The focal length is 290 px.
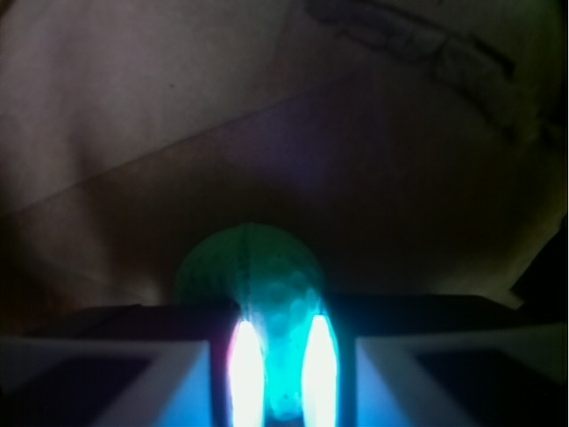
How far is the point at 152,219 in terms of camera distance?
0.280ft

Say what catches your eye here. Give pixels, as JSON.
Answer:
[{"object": "crumpled brown paper", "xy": [179, 133]}, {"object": "green ball", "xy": [253, 284]}]

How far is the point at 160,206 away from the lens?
0.08 meters
